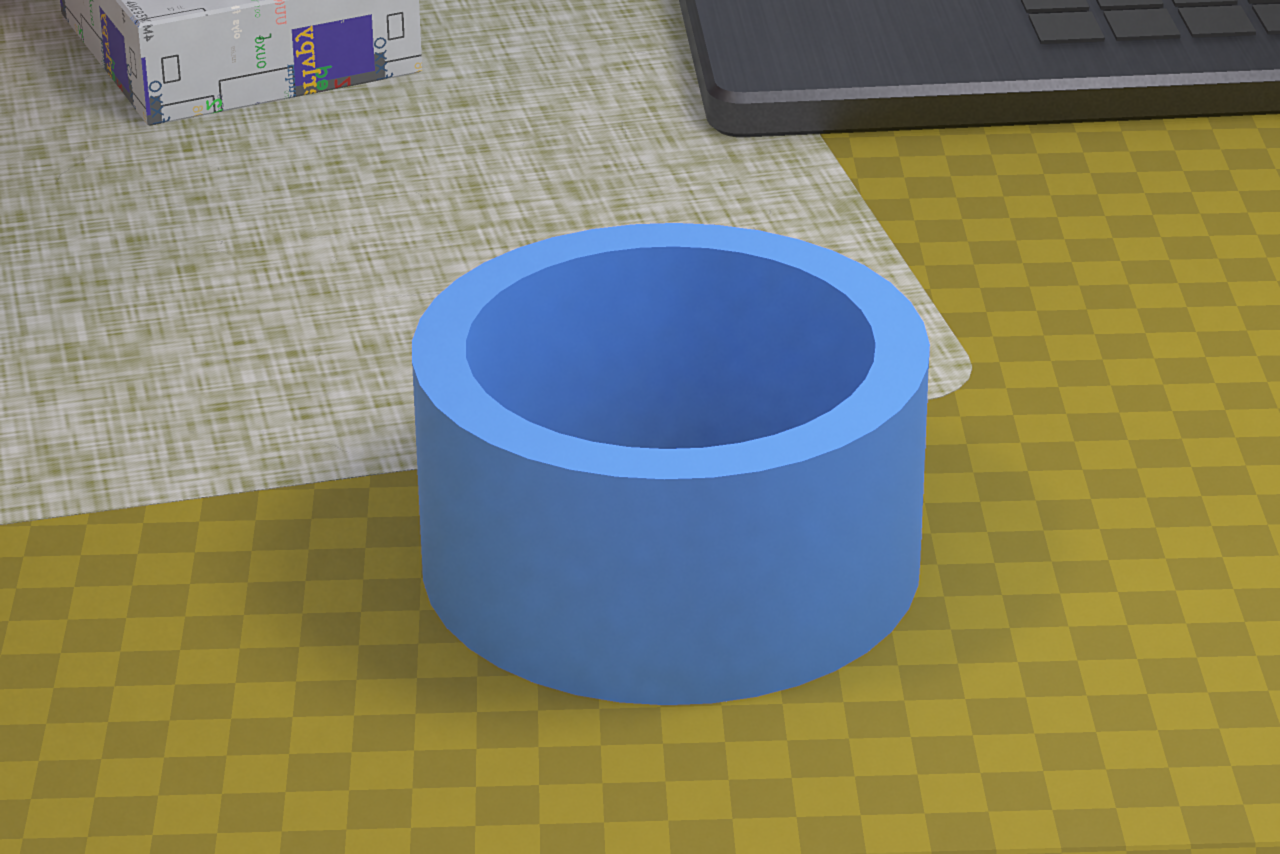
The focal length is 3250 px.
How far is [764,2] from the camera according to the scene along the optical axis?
2.707ft

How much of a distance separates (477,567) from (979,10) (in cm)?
28.9

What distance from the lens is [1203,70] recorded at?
0.79 m

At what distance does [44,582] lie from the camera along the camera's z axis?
2.042 feet

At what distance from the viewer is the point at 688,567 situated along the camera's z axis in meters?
0.57

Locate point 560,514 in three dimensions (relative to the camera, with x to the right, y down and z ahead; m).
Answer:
(-0.014, 0.015, 0.570)

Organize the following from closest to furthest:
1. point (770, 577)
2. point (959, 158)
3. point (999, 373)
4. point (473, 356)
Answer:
point (770, 577), point (473, 356), point (999, 373), point (959, 158)

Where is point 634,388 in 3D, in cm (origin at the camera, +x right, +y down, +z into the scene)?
(-0.1, -0.8, 65.1)

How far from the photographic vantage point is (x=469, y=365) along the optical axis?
0.61 m

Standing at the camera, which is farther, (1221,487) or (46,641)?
(1221,487)

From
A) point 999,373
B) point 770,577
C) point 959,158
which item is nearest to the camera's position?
point 770,577

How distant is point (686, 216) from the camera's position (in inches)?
29.54

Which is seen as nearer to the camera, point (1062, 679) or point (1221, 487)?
point (1062, 679)

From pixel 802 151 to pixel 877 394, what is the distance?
203 mm

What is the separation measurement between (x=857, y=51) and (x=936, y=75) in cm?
2.3

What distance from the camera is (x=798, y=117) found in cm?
78.2

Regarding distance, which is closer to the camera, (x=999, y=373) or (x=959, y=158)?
(x=999, y=373)

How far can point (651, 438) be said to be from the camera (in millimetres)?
657

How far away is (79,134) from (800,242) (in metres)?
0.23

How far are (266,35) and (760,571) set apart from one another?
27.6 cm

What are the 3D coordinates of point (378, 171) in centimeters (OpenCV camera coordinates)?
(-6.2, -6.1, 77.2)

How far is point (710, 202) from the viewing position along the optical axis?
75.6cm

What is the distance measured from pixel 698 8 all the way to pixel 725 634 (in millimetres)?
282
